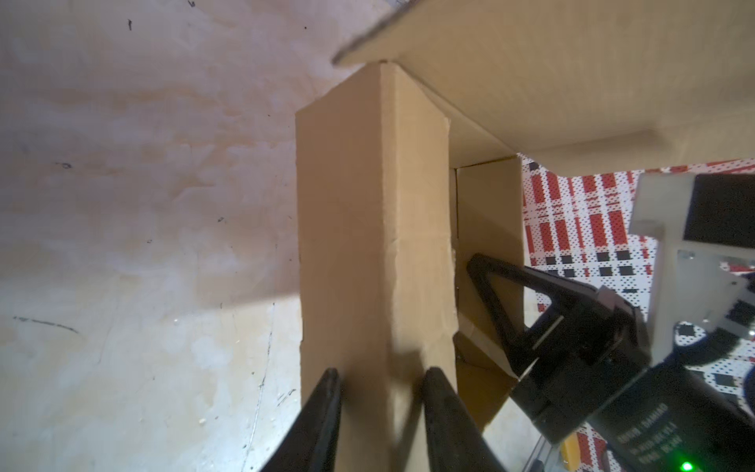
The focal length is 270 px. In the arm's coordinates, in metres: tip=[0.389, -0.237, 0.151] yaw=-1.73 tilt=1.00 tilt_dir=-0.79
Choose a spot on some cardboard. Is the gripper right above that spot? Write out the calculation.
Cardboard: at (378, 313)
Going straight down, the gripper lands at: (380, 386)
Offset right in the image ≈ -0.015 m
Offset up in the image ≈ 0.023 m
Image right, in the arm's axes = (cos(yaw), sin(yaw)) = (cos(-1.73), sin(-1.73)) = (-0.159, -0.987)
Image up, in the arm's axes = (-sin(yaw), cos(yaw)) = (0.987, -0.159)
Move = offset right * image right + offset up * image up = -0.015 * (-0.159, -0.987) + 0.023 * (0.987, -0.159) = (0.025, 0.011) m
New position = tip + move = (0.389, -0.237) + (0.025, 0.011) = (0.414, -0.226) m
Distance to move = sqrt(0.025^2 + 0.011^2) = 0.027 m
Lined up (within 0.02 m)? 0.027 >= 0.02, so no
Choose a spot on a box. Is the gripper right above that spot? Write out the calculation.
Box: at (599, 85)
Going straight down, the gripper lands at: (380, 386)
Offset right in the image ≈ 0.023 m
Offset up in the image ≈ 0.085 m
Image right, in the arm's axes = (cos(yaw), sin(yaw)) = (cos(-1.73), sin(-1.73)) = (-0.159, -0.987)
Image up, in the arm's axes = (-sin(yaw), cos(yaw)) = (0.987, -0.159)
Move = offset right * image right + offset up * image up = 0.023 * (-0.159, -0.987) + 0.085 * (0.987, -0.159) = (0.080, -0.036) m
New position = tip + move = (0.389, -0.237) + (0.080, -0.036) = (0.469, -0.273) m
Distance to move = sqrt(0.080^2 + (-0.036)^2) = 0.088 m
Lined up (within 0.02 m)? 0.088 >= 0.02, so no
